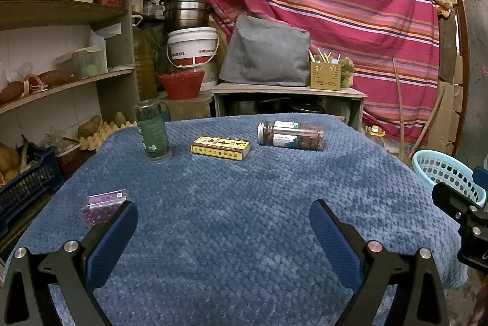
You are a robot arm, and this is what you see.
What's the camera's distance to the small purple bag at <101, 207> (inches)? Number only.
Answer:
11.2
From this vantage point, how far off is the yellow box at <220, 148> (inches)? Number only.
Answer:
17.3
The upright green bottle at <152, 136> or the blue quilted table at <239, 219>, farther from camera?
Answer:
upright green bottle
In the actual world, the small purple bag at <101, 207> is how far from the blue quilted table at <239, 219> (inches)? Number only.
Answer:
8.5
